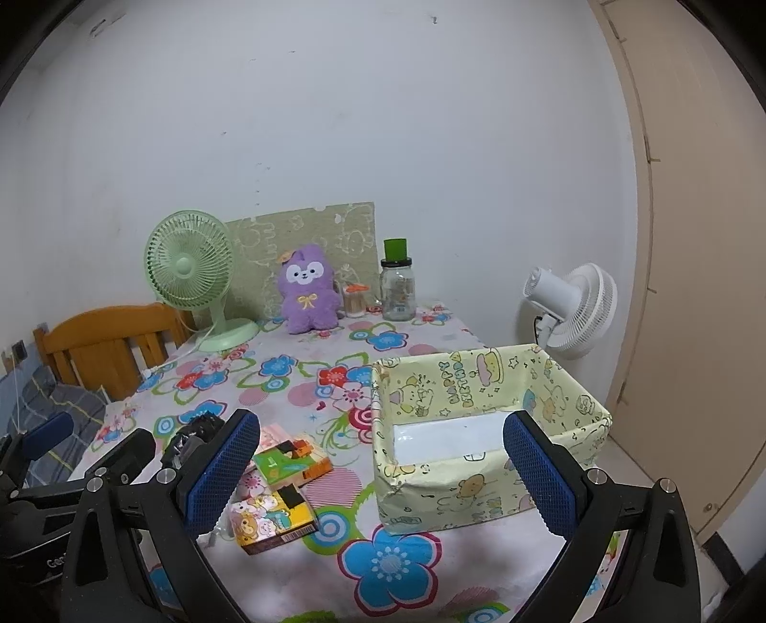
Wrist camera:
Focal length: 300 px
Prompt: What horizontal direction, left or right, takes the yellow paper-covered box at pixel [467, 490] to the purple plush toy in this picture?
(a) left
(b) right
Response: (a) left

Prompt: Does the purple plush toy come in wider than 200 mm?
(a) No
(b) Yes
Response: (a) No

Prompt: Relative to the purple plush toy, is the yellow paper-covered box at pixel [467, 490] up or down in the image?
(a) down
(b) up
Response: (a) down

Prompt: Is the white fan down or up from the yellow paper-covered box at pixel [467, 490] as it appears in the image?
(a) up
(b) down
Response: (a) up

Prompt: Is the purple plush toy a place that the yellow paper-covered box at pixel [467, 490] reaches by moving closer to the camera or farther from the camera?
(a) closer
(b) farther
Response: (b) farther

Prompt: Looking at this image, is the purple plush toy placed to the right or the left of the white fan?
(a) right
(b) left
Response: (b) left

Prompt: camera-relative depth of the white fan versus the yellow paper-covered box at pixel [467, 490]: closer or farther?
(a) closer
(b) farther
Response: (b) farther

